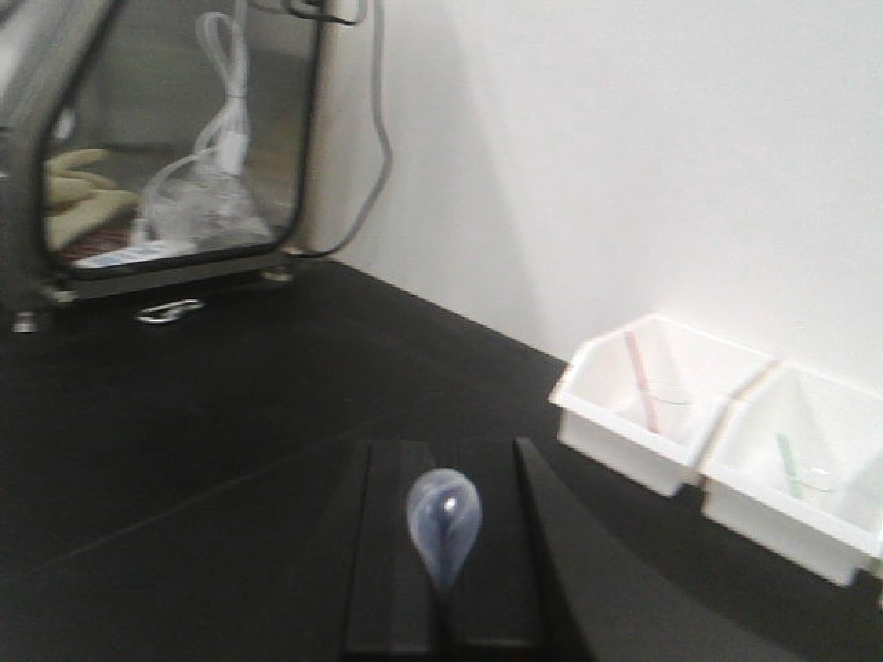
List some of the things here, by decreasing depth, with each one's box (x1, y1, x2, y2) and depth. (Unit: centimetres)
- small silver metal object: [261, 265, 294, 283]; 107.4 cm
- white cable: [134, 0, 250, 243]; 92.8 cm
- small silver metal object: [135, 299, 204, 325]; 89.6 cm
- beige plush toy: [46, 149, 139, 251]; 82.0 cm
- red stick: [625, 331, 659, 434]; 80.1 cm
- small silver metal object: [12, 312, 39, 334]; 78.7 cm
- white plastic bin: [550, 314, 771, 496]; 77.4 cm
- green stick: [775, 433, 803, 499]; 76.4 cm
- white plastic bin: [702, 365, 883, 585]; 75.3 cm

